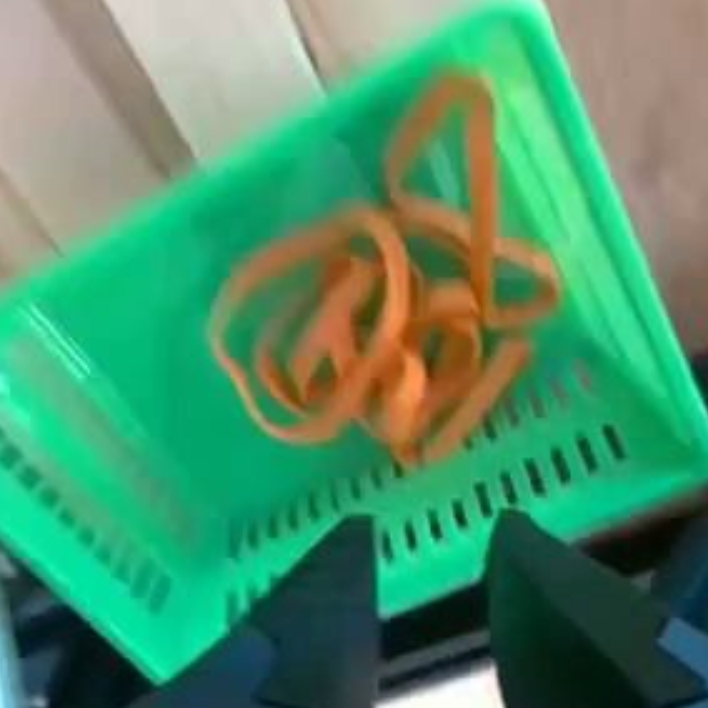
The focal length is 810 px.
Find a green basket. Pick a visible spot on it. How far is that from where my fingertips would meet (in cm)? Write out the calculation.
Where the fingertips would meet: pixel (444, 545), depth ≈ 10.9 cm
Green basket: pixel (63, 409), depth ≈ 21.2 cm
Forward = object depth - fingertip depth = 21.2 - 10.9 = 10.3 cm
Right of the fingertips ≈ -9.0 cm
Down from the fingertips ≈ -1.8 cm
Straight-line distance = √(forward² + right² + down²) = √(10.3² + (-9.0)² + (-1.8)²) = 13.8 cm
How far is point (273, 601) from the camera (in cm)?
7.6
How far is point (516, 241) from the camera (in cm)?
20.2
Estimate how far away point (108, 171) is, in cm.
19.7
